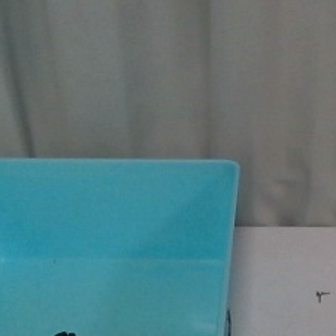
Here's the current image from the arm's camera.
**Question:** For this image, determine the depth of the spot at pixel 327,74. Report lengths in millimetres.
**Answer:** 497 millimetres

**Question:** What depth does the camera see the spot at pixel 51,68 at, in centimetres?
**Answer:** 53.2 centimetres

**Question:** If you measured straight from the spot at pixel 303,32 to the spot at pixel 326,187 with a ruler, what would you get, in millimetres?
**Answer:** 156 millimetres

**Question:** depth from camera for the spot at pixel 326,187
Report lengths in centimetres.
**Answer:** 55.8 centimetres

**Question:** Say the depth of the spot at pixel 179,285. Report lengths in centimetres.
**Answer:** 52.3 centimetres

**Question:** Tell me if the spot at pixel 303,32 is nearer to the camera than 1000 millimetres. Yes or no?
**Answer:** Yes

